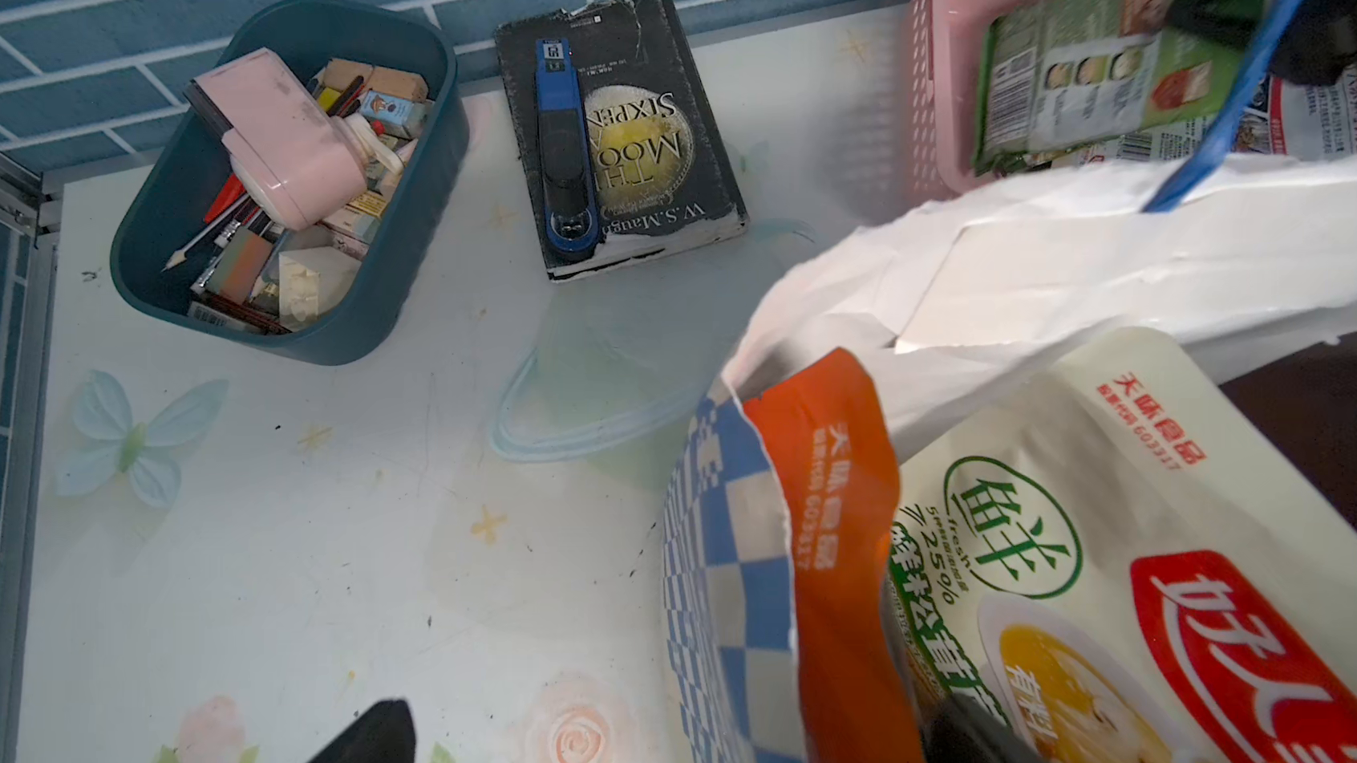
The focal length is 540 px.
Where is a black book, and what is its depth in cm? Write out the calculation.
Pixel: (667, 193)
Endpoints: (520, 155), (710, 109)
Apparent size = √((710 − 520)² + (155 − 109)²) = 195 px
True size ≈ 14.6 cm
Distance from the camera = focal length × true size / apparent size = 540 × 14.6 / 195 = 40.4 cm
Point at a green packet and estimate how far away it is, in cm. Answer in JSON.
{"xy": [1090, 73], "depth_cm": 35.0}
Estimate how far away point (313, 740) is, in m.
0.311
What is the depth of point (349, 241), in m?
0.375
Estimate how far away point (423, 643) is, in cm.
32.5
